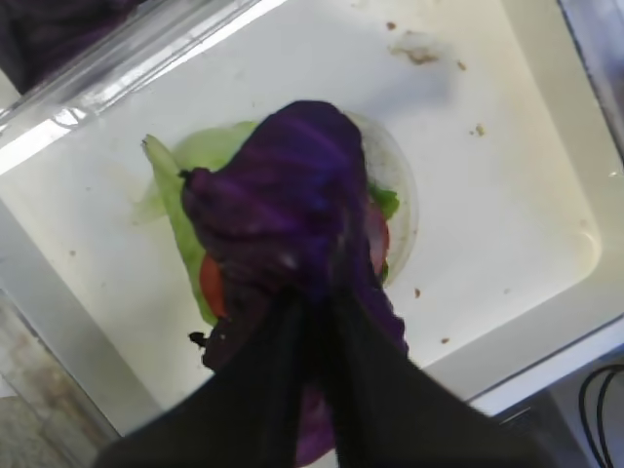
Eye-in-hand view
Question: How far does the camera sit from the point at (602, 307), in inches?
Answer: 9.1 in.

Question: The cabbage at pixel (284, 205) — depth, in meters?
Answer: 0.115 m.

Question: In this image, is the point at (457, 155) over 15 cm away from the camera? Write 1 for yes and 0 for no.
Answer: 1

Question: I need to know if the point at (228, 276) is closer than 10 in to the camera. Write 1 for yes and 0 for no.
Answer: 1

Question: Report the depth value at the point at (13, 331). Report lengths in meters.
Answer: 0.224 m.

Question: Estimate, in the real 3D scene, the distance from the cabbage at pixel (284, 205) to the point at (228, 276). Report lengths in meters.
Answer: 0.025 m.

